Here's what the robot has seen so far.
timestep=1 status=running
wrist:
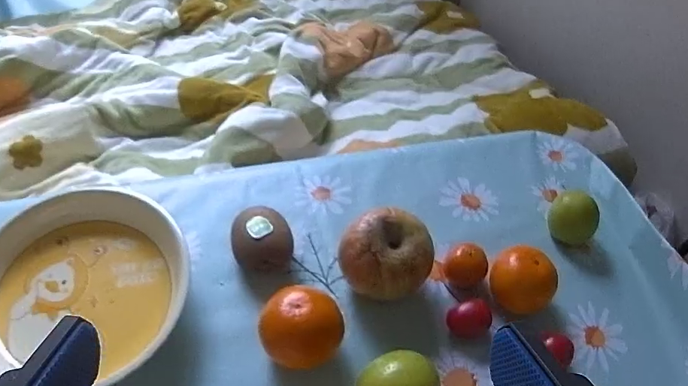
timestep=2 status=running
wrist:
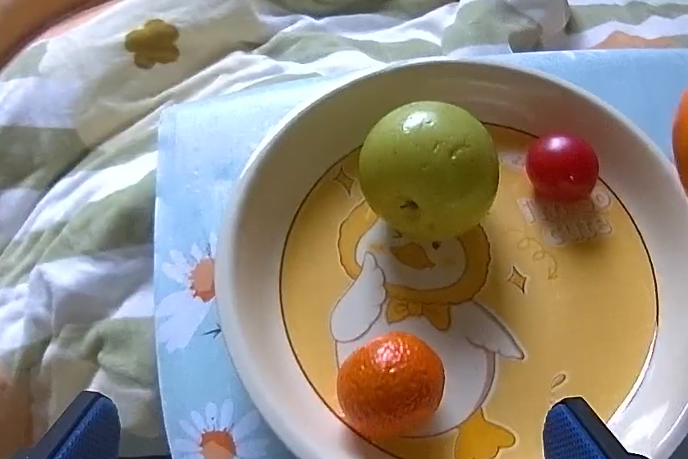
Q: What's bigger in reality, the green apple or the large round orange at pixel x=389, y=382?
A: green apple
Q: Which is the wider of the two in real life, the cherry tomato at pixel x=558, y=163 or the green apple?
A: green apple
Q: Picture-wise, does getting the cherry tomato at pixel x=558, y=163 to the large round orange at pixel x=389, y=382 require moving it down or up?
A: down
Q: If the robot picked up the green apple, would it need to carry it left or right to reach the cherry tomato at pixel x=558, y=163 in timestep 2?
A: right
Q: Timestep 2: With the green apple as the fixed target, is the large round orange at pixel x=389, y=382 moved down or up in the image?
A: up
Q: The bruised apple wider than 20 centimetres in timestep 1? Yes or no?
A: No
